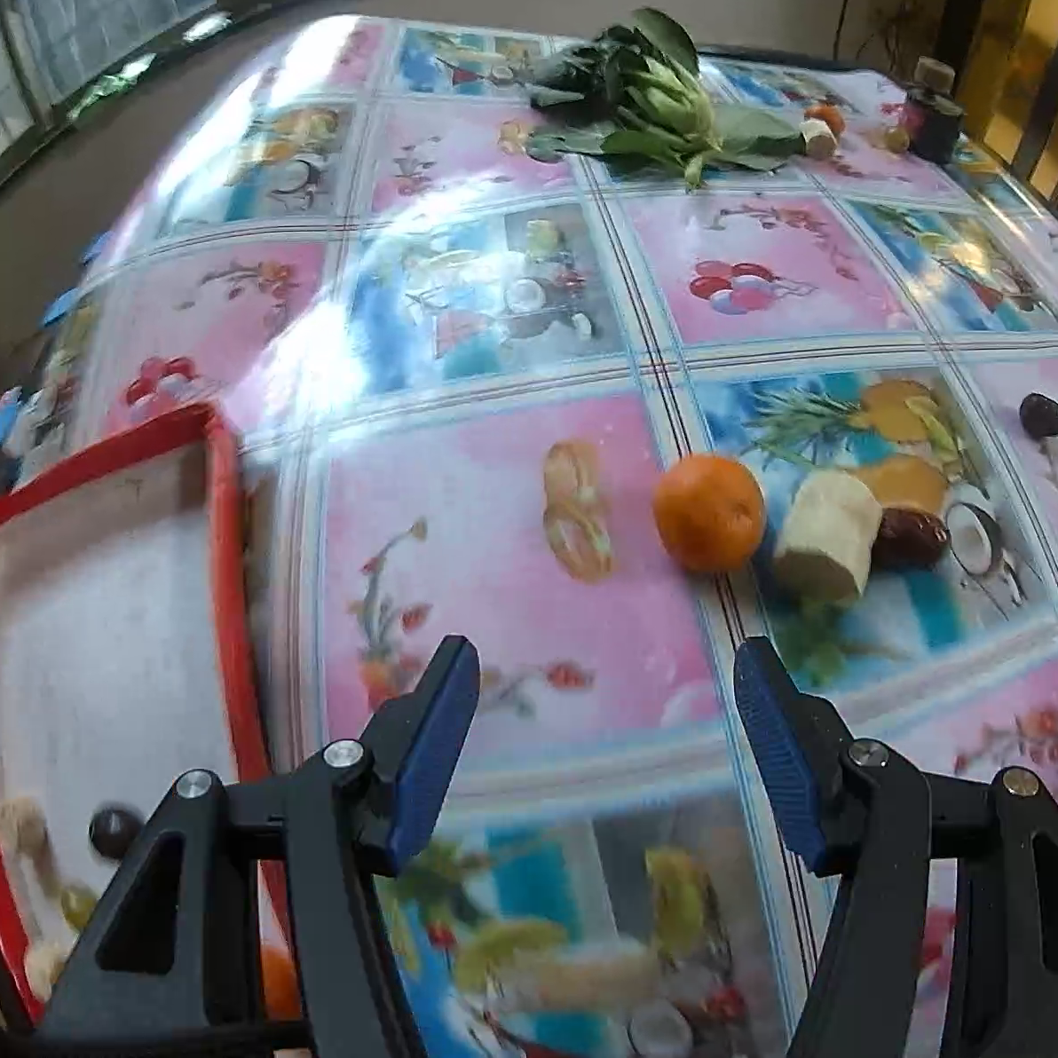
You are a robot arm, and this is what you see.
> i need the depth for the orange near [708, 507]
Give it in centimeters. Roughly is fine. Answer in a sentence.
From the viewpoint of this photo, the orange near [708, 507] is 16 cm away.
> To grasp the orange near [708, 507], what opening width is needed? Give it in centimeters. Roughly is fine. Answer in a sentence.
The physical width of the orange near [708, 507] comes out to 3 cm.
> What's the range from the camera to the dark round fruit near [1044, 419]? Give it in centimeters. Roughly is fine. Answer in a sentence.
From the viewpoint of this photo, the dark round fruit near [1044, 419] is 20 cm away.
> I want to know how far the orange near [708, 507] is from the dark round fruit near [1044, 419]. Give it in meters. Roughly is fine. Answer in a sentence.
As the crow flies, the orange near [708, 507] to the dark round fruit near [1044, 419] is 0.19 m.
